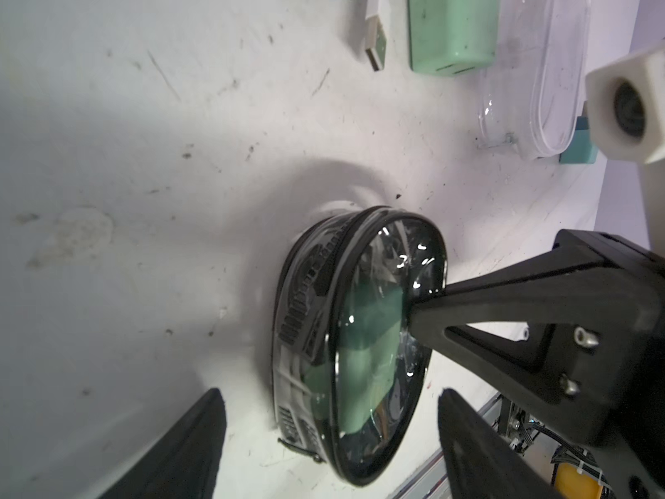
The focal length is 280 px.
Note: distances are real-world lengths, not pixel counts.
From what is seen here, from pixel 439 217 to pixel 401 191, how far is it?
0.043 metres

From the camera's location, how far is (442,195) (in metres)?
0.173

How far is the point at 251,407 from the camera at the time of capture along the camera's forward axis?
0.114 metres

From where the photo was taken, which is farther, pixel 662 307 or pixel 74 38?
pixel 662 307

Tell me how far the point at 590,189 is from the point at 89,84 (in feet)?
1.942

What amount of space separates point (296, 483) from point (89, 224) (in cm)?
13.7

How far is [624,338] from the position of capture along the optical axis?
94 millimetres

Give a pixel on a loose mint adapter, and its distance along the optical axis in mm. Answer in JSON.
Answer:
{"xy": [452, 38], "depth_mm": 117}

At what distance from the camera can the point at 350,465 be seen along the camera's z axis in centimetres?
10.3

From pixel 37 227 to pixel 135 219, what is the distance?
0.063 feet

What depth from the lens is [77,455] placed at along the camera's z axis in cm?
8.1

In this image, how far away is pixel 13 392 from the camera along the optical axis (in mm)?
71

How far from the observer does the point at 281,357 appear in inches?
3.87

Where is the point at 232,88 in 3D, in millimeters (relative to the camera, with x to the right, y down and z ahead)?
(-31, -47, 87)

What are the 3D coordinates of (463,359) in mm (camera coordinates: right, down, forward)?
(60, 47, 129)

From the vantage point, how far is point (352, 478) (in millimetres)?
104

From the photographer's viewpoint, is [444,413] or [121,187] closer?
[121,187]

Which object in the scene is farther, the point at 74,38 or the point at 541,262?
the point at 541,262
